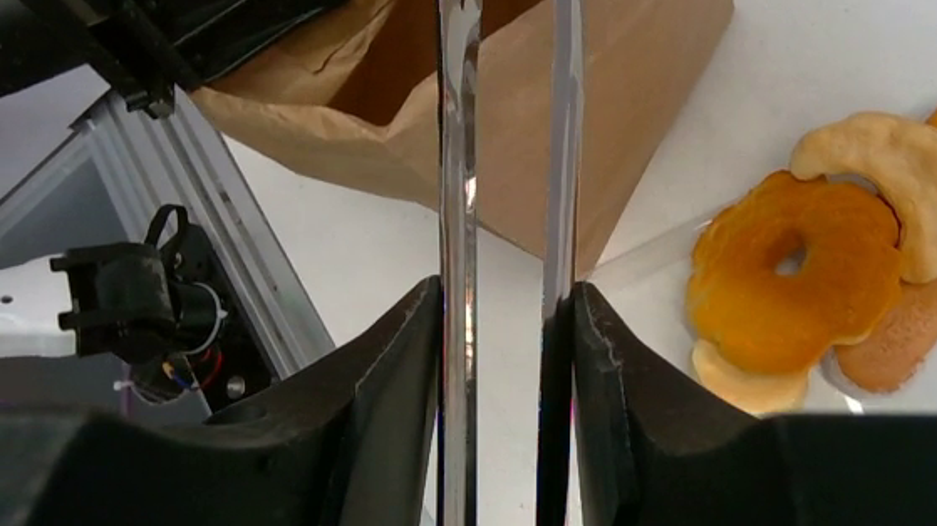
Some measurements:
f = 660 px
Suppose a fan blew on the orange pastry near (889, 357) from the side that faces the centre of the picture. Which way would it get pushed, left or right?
Right.
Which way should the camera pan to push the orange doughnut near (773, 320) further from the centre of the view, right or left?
Left.
